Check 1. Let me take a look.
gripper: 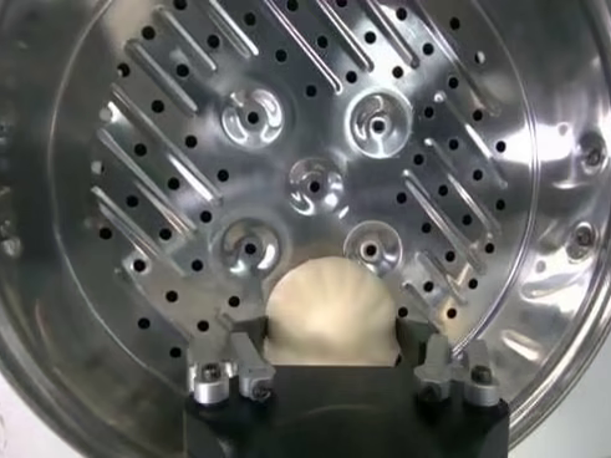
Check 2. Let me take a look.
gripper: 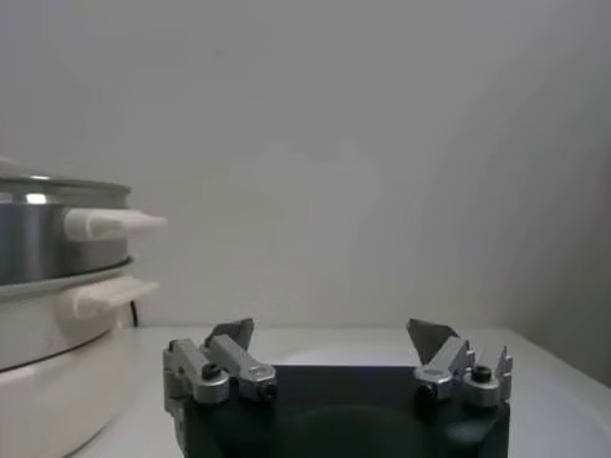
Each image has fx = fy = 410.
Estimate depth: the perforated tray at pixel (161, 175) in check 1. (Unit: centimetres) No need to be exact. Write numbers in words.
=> twenty-one centimetres
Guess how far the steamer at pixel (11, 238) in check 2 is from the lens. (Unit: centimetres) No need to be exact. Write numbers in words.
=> twenty-seven centimetres
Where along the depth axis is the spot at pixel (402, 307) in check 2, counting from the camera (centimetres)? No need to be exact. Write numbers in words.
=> sixty-eight centimetres
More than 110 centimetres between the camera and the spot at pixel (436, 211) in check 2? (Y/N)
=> N
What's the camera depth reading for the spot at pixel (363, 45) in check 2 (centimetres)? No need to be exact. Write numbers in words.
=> sixty-five centimetres
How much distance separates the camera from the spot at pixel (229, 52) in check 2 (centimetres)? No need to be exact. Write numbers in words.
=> sixty-six centimetres
